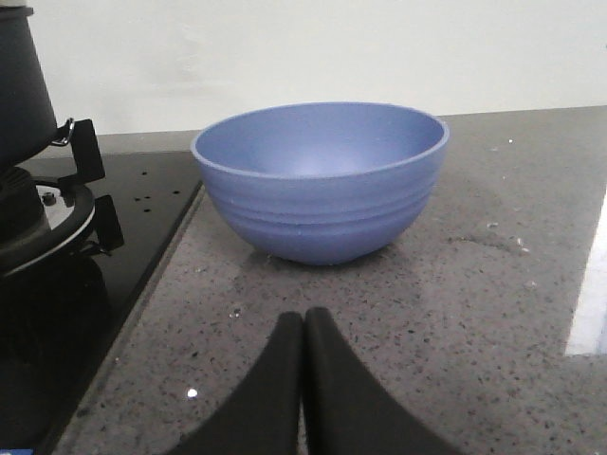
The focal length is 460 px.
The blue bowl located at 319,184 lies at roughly 0.211 metres from the camera.
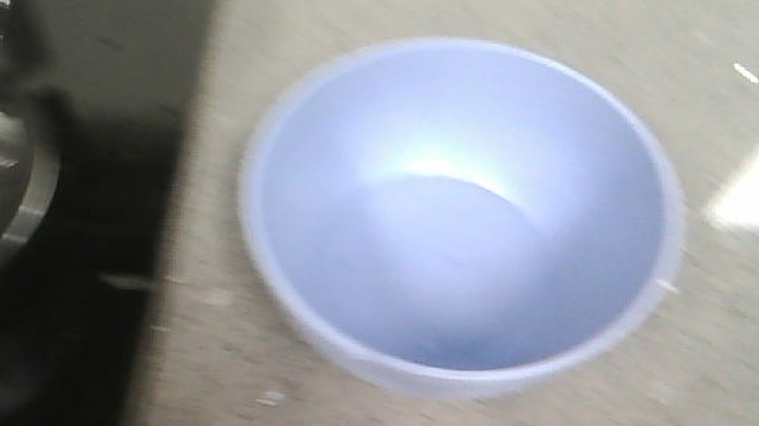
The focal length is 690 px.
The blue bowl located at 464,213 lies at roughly 0.318 metres from the camera.
